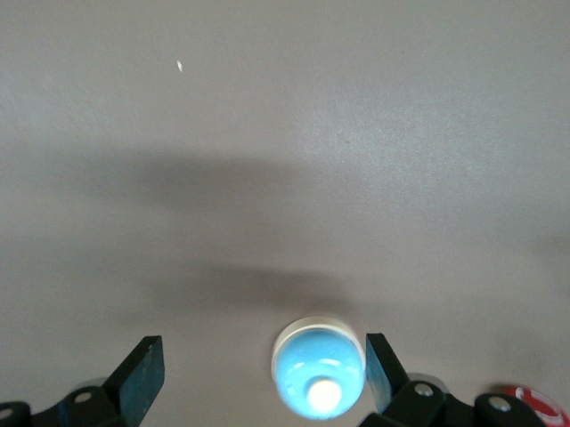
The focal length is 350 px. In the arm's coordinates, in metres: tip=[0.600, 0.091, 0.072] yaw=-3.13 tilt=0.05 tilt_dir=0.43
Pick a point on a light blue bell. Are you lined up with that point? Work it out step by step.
Light blue bell: at (318, 374)
Going straight down, the gripper lands at: (275, 285)
Gap right in the image: about 0.028 m
Gap up in the image: about -0.044 m
Image right, in the arm's axes = (cos(yaw), sin(yaw)) = (cos(-3.13), sin(-3.13)) = (-1.000, -0.012)
Image up, in the arm's axes = (-sin(yaw), cos(yaw)) = (0.012, -1.000)
Move = gap right * image right + gap up * image up = 0.028 * (-1.000, -0.012) + (-0.044) * (0.012, -1.000) = (-0.029, 0.044) m
Target = tip + move = (0.600, 0.091) + (-0.029, 0.044) = (0.571, 0.135) m
Length of the move = sqrt((-0.029)^2 + 0.044^2) = 0.053 m
Lined up (within 0.02 m)? 0.053 >= 0.02, so no
